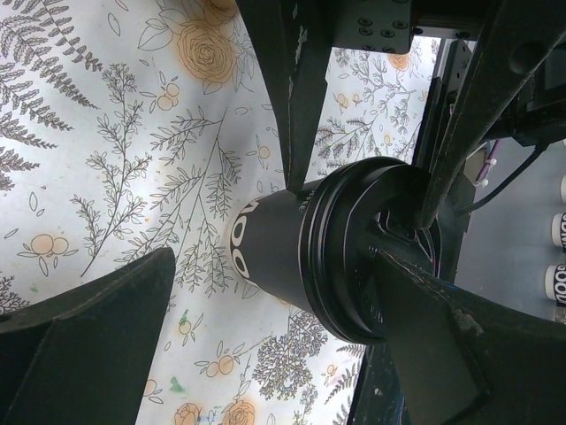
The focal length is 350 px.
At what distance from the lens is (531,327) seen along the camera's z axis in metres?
0.07

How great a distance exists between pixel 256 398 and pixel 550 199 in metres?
0.66

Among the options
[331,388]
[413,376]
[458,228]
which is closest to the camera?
[413,376]

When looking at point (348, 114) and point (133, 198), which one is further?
point (348, 114)

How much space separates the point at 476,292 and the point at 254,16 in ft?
1.50

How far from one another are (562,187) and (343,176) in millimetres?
727

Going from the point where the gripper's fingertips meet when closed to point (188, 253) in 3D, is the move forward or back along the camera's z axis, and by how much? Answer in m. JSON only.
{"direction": "forward", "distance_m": 0.071}

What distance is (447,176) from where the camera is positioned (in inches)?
5.34

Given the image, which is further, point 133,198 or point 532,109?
point 532,109

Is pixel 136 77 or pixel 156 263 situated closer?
pixel 156 263

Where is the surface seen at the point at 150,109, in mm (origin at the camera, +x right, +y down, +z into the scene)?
(-75, -64, 208)

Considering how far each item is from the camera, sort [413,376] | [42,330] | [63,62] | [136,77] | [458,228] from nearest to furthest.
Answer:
1. [42,330]
2. [413,376]
3. [63,62]
4. [136,77]
5. [458,228]

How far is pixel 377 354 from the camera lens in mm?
332

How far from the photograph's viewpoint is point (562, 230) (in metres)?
0.63

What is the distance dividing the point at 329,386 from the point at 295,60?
0.26 metres

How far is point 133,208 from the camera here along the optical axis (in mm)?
202

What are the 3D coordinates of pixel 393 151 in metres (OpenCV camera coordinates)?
(0.119, -0.064, 0.348)

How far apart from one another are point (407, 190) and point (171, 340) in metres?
0.16

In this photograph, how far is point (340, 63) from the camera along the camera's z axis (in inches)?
12.00

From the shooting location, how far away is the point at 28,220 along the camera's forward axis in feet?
0.56

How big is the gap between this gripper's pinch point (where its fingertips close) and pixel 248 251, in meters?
0.06

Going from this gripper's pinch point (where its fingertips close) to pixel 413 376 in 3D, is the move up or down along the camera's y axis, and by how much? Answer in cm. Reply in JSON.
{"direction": "down", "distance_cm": 3.1}

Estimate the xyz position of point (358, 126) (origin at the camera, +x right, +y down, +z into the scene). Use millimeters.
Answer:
(76, -82, 317)

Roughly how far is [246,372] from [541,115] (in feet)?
1.12

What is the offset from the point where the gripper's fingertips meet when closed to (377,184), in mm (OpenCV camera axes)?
(44, -31, -3)

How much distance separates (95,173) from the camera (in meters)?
0.19

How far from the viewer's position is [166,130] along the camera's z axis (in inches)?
8.42
